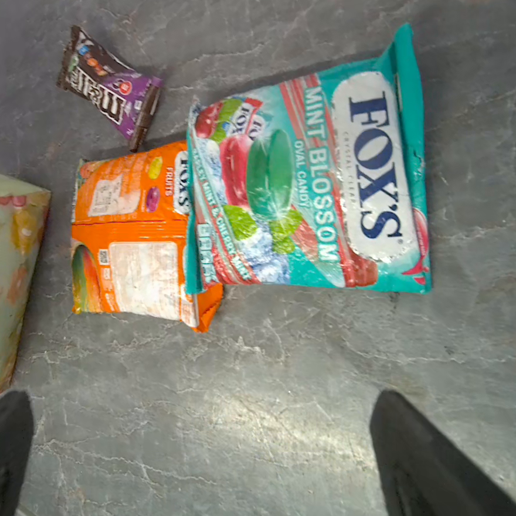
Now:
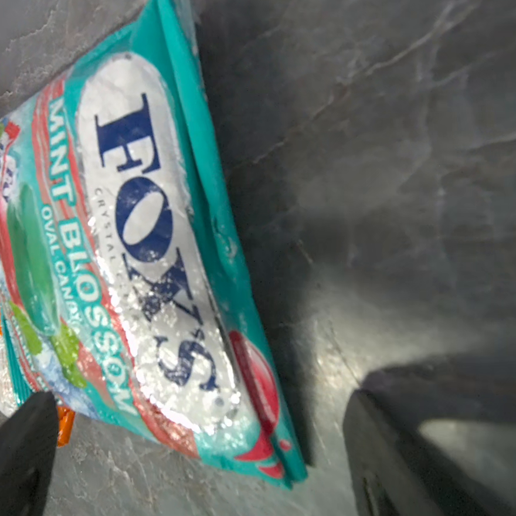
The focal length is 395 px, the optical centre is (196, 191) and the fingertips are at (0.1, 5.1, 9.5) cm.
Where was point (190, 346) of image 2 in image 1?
[386, 214]
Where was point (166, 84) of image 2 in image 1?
[393, 89]
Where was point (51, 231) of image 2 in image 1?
[300, 154]
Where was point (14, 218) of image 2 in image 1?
[259, 149]
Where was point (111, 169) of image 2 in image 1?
[357, 123]
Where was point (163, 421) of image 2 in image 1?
[357, 259]
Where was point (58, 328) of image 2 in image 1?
[284, 213]
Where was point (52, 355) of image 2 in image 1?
[264, 235]
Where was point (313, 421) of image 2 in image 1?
[437, 261]
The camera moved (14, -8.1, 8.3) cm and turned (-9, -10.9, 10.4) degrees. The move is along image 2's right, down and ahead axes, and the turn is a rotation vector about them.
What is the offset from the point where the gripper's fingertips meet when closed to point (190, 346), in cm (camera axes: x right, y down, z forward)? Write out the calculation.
Same point in image 1: (386, 214)
Lens distortion: small
Without the rotation = (386, 214) rotated by (9, 10.9, -10.4) degrees = (487, 104)
Shift in x = 487 - 190 = 297 px
Pixels from centre = 487 - 196 = 291 px
Depth = (focal length * move right - pixels from centre * move ahead) / shift = (395 * 14 - 291 * 8.3) / 297 = (5530 - 2415.3) / 297 = 3114.7 / 297 = 10.5 cm
Right of the camera ≈ -0.2 cm
Down from the camera ≈ 3.8 cm
Offset = (right, down, depth) - fingertips = (-0.2, 3.8, 10.5) - (0.1, 5.1, 9.5) = (-0.3, -1.3, 1.0) cm
Between the fingers? maybe
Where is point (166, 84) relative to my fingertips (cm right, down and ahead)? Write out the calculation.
Same point in image 1: (393, 89)
Lens distortion: small
Without the rotation = (393, 89) rotated by (9, 10.9, -10.4) degrees = (482, -48)
Shift in x = 482 - 166 = 316 px
Pixels from centre = 482 - 196 = 286 px
Depth = (focal length * move right - pixels from centre * move ahead) / shift = (395 * 14 - 286 * 8.3) / 316 = (5530 - 2373.8) / 316 = 3156.2 / 316 = 10.0 cm
Right of the camera ≈ -0.8 cm
Down from the camera ≈ -2.5 cm
Offset = (right, down, depth) - fingertips = (-0.8, -2.5, 10.0) - (0.1, 5.1, 9.5) = (-0.9, -7.6, 0.5) cm
Between the fingers? no
